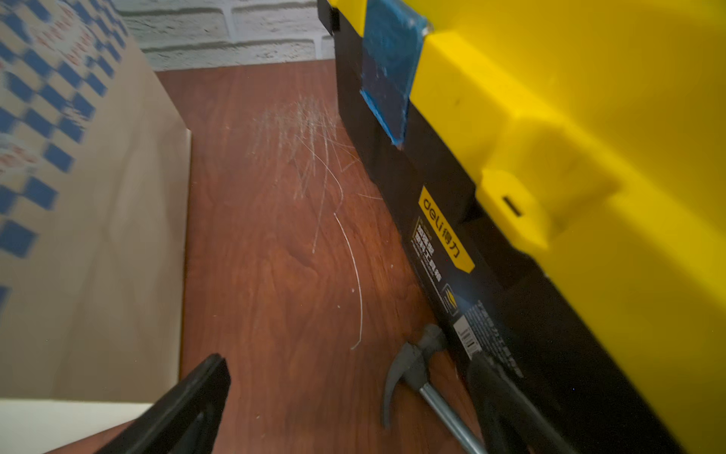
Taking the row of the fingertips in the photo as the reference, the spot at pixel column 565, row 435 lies below it.
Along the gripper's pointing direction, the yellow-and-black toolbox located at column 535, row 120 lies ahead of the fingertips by 1 cm.
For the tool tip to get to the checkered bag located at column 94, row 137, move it 16 cm left, 6 cm up and 10 cm forward.
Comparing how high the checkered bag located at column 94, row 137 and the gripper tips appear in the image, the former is higher.
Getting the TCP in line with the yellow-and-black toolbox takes 5 cm right and 8 cm up.
